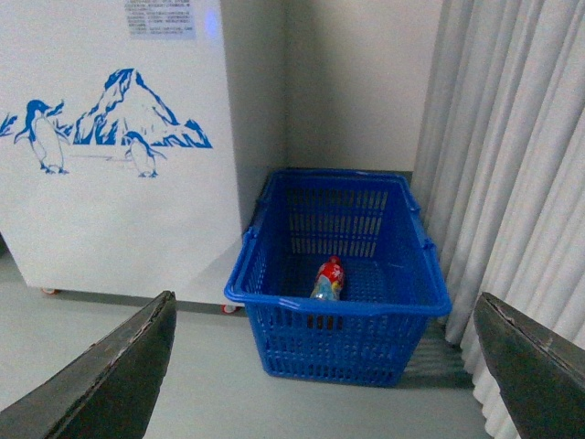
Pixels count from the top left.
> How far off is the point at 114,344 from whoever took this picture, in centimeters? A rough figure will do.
Roughly 8 centimeters.
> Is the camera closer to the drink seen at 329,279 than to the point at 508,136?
No.
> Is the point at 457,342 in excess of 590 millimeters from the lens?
Yes.
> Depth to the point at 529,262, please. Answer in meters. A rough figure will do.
Roughly 0.50 meters.
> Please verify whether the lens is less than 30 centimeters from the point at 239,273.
No.
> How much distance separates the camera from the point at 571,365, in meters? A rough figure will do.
Roughly 0.07 meters.
